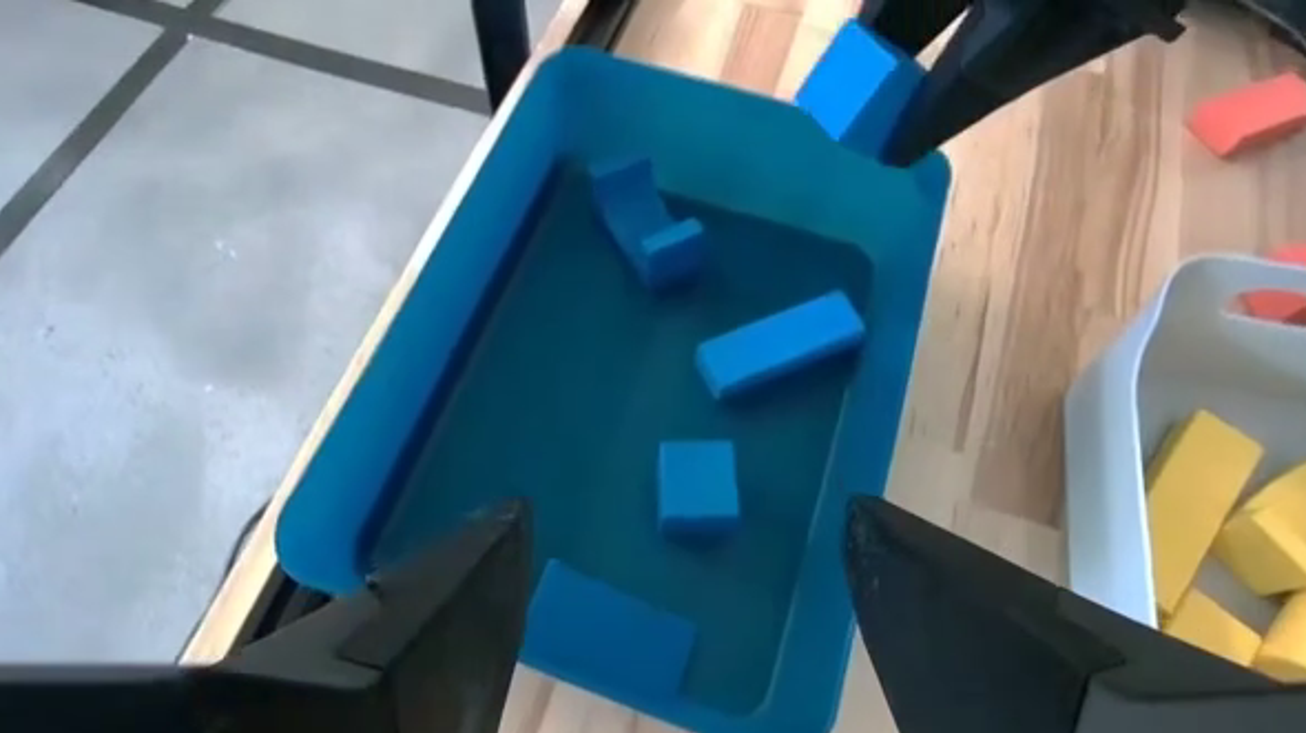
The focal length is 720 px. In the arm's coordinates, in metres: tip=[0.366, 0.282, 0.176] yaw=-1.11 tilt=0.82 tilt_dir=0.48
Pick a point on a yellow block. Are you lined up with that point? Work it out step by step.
Yellow block: pixel (1203, 463)
Spot straight below the gripper: (675, 670)
Gap right in the image: about 0.221 m
Gap up in the image: about 0.078 m
Image right, in the arm's axes = (cos(yaw), sin(yaw)) = (cos(-1.11), sin(-1.11)) = (0.445, -0.896)
Image up, in the arm's axes = (-sin(yaw), cos(yaw)) = (0.896, 0.445)
Move = gap right * image right + gap up * image up = 0.221 * (0.445, -0.896) + 0.078 * (0.896, 0.445) = (0.168, -0.163) m
New position = tip + move = (0.366, 0.282) + (0.168, -0.163) = (0.534, 0.119) m
Distance to move = sqrt(0.168^2 + (-0.163)^2) = 0.234 m
Lined up (within 0.02 m)? 0.234 >= 0.02, so no
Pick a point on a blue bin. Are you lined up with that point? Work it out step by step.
Blue bin: pixel (530, 386)
Spot straight below the gripper: (675, 670)
Gap right in the image: about -0.063 m
Gap up in the image: about 0.121 m
Image right, in the arm's axes = (cos(yaw), sin(yaw)) = (cos(-1.11), sin(-1.11)) = (0.445, -0.896)
Image up, in the arm's axes = (-sin(yaw), cos(yaw)) = (0.896, 0.445)
Move = gap right * image right + gap up * image up = -0.063 * (0.445, -0.896) + 0.121 * (0.896, 0.445) = (0.080, 0.110) m
New position = tip + move = (0.366, 0.282) + (0.080, 0.110) = (0.446, 0.392) m
Distance to move = sqrt(0.080^2 + 0.110^2) = 0.136 m
Lined up (within 0.02 m)? 0.136 >= 0.02, so no
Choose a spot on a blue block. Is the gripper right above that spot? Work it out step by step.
Blue block: pixel (815, 331)
Spot straight below the gripper: (675, 670)
Gap right in the image: about 0.067 m
Gap up in the image: about 0.141 m
Image right, in the arm's axes = (cos(yaw), sin(yaw)) = (cos(-1.11), sin(-1.11)) = (0.445, -0.896)
Image up, in the arm's axes = (-sin(yaw), cos(yaw)) = (0.896, 0.445)
Move = gap right * image right + gap up * image up = 0.067 * (0.445, -0.896) + 0.141 * (0.896, 0.445) = (0.156, 0.003) m
New position = tip + move = (0.366, 0.282) + (0.156, 0.003) = (0.522, 0.285) m
Distance to move = sqrt(0.156^2 + 0.003^2) = 0.156 m
Lined up (within 0.02 m)? 0.156 >= 0.02, so no
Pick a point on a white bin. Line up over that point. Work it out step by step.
White bin: pixel (1198, 357)
Spot straight below the gripper: (675, 670)
Gap right in the image: about 0.229 m
Gap up in the image: about 0.123 m
Image right, in the arm's axes = (cos(yaw), sin(yaw)) = (cos(-1.11), sin(-1.11)) = (0.445, -0.896)
Image up, in the arm's axes = (-sin(yaw), cos(yaw)) = (0.896, 0.445)
Move = gap right * image right + gap up * image up = 0.229 * (0.445, -0.896) + 0.123 * (0.896, 0.445) = (0.212, -0.150) m
New position = tip + move = (0.366, 0.282) + (0.212, -0.150) = (0.578, 0.132) m
Distance to move = sqrt(0.212^2 + (-0.150)^2) = 0.260 m
Already lined up (within 0.02 m)? 0.260 >= 0.02, so no
